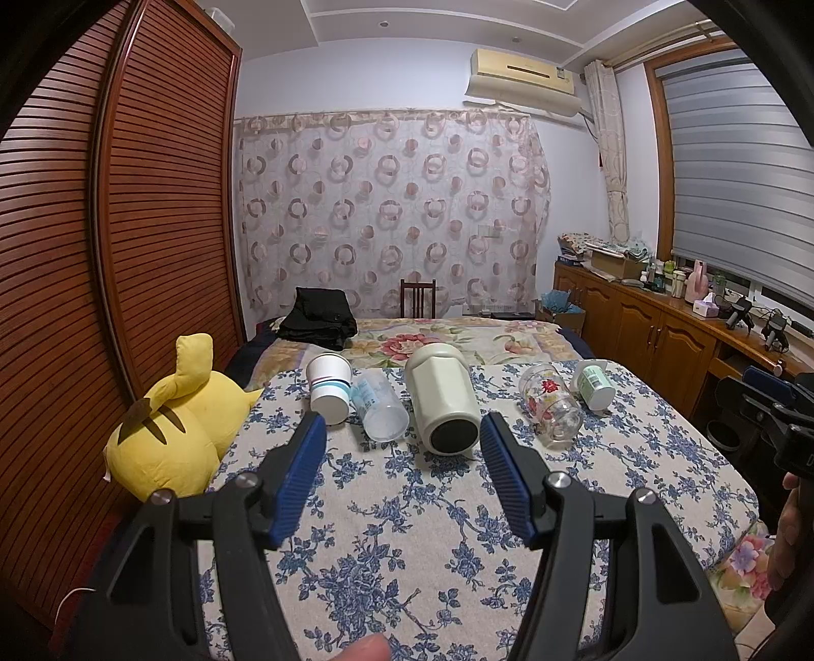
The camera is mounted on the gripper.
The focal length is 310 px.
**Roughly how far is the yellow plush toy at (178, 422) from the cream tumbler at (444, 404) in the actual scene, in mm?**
Approximately 544 mm.

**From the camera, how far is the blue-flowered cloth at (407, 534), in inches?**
Approximately 9.5 in.

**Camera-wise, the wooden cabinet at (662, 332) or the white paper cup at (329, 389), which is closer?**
The white paper cup.

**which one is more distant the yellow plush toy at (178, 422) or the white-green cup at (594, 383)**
The yellow plush toy.

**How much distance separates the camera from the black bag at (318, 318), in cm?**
Approximately 129.7 cm.

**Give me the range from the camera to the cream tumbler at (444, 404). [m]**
Approximately 0.323 m.

